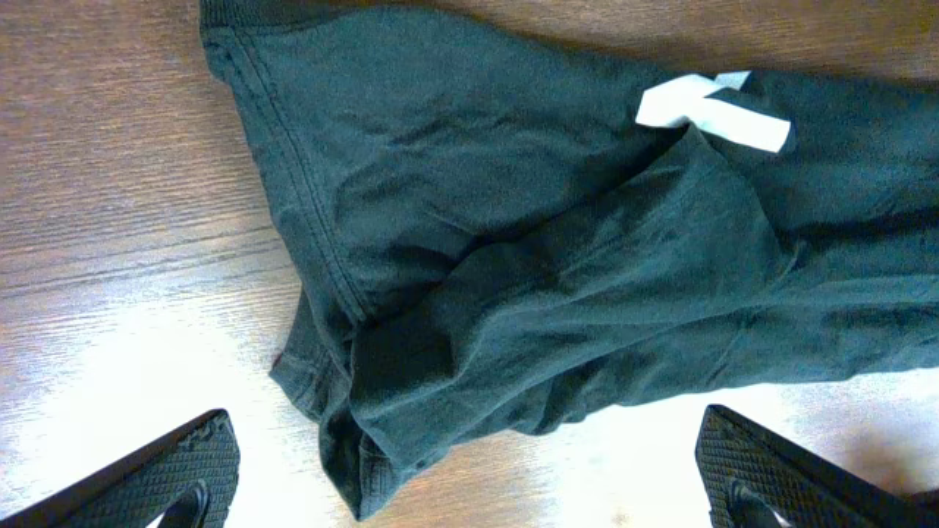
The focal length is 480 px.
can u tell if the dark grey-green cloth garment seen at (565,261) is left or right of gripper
Right

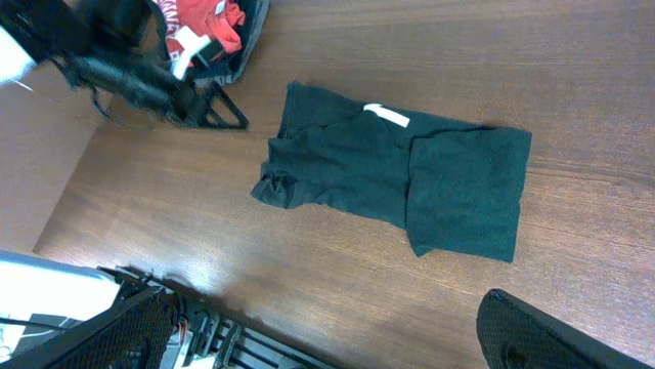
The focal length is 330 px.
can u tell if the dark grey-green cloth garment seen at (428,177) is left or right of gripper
Right

